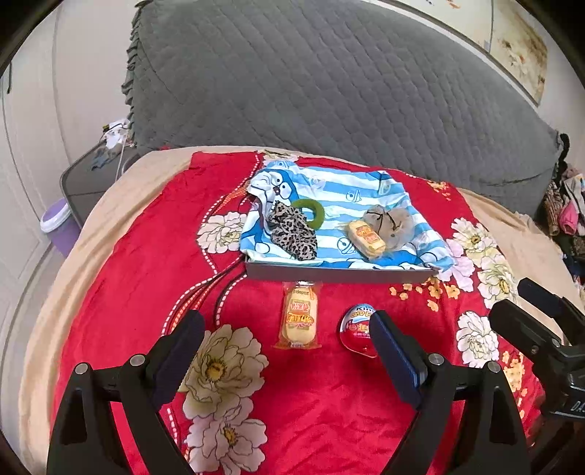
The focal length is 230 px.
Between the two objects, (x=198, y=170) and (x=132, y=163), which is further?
(x=132, y=163)

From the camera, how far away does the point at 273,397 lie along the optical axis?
0.214 metres

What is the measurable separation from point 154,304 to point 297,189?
1.122 feet

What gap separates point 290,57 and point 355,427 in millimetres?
798

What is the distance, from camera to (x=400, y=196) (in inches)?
16.83

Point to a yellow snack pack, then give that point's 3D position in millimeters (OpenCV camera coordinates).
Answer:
(366, 239), at (125, -18, 354)

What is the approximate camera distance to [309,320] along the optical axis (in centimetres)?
26.5

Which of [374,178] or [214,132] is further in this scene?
[214,132]

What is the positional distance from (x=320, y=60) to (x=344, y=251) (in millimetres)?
553

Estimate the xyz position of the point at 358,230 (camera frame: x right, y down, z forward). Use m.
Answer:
(0.117, -0.034, 0.367)

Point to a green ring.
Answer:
(317, 212)

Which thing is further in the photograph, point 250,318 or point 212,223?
point 212,223

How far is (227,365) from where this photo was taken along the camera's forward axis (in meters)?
0.231

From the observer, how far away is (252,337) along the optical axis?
26.2 cm

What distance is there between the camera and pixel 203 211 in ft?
1.247

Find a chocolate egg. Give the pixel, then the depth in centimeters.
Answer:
(357, 329), 24.8 centimeters

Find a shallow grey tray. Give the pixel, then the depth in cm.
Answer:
[340, 275], 31.7 cm

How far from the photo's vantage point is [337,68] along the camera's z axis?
0.484 m

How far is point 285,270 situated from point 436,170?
0.729 metres

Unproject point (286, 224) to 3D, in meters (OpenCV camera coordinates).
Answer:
(-0.005, -0.038, 0.338)

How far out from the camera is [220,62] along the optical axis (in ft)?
1.511

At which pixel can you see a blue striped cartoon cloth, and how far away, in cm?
(340, 190), 46.4 cm

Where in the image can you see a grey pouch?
(395,223)
